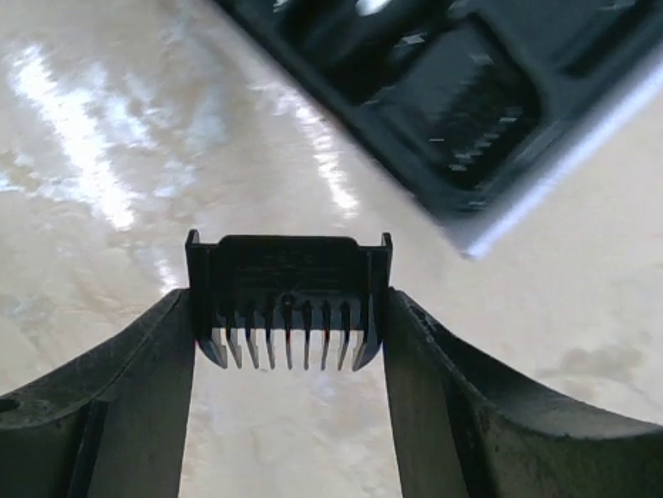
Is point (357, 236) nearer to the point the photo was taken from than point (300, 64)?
no
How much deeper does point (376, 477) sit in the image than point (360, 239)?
0.073 m
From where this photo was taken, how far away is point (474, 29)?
0.210 m
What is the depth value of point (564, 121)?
0.226 m
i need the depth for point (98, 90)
0.234 m
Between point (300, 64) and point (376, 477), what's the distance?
0.274 m
